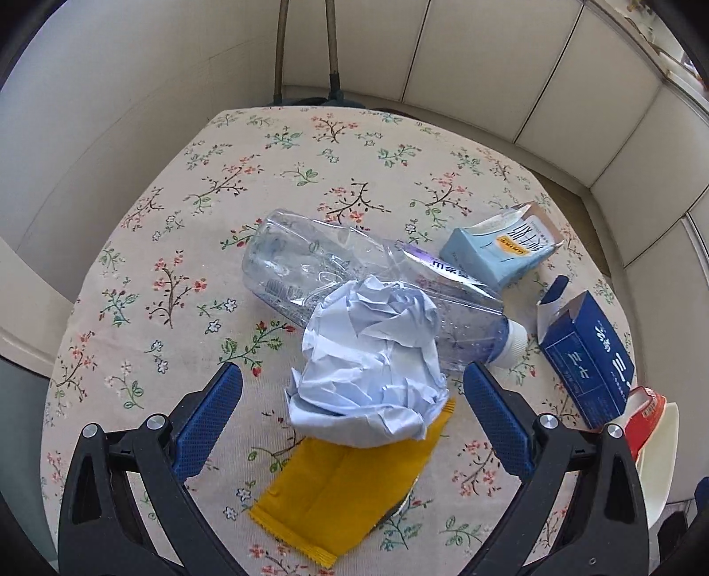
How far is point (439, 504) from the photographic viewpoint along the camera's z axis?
0.127 m

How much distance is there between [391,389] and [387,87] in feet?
2.813

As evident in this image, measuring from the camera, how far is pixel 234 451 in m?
0.128

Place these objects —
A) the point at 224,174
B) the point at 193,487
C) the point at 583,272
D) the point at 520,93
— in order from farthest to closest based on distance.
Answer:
the point at 520,93 > the point at 583,272 > the point at 224,174 > the point at 193,487

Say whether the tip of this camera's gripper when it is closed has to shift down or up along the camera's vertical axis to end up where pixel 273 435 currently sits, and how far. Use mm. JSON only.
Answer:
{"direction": "down", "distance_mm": 50}

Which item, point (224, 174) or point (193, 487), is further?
point (224, 174)

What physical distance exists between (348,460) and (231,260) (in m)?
0.152

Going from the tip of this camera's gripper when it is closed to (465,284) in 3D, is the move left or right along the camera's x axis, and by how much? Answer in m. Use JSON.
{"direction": "right", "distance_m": 0.064}

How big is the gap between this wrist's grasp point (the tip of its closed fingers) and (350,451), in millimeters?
54

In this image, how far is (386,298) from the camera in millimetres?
118

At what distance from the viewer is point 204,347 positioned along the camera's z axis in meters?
0.153

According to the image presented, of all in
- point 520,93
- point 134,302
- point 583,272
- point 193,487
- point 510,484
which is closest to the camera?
point 193,487

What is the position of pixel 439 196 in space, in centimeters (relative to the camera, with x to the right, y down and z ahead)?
(7.7, -8.4, 22.9)

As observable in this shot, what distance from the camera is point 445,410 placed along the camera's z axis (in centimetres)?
15.0

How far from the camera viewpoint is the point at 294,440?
0.451 feet

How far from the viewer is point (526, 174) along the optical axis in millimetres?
292

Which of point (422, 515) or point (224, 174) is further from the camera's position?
point (224, 174)

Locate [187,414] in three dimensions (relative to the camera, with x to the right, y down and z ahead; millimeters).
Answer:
(-53, 39, 68)

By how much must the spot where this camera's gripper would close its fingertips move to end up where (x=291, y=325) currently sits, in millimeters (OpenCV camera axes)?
(-40, -12, 38)

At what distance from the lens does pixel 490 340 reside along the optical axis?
0.445ft

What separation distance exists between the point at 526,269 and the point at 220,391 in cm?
20.4

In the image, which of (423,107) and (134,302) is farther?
(423,107)

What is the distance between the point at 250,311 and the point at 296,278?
0.162ft

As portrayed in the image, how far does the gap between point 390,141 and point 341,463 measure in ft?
0.929

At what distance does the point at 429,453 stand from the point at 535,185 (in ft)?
1.112

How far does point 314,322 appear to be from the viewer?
0.390ft

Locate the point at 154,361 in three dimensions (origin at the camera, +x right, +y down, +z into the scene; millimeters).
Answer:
(-133, 48, 142)
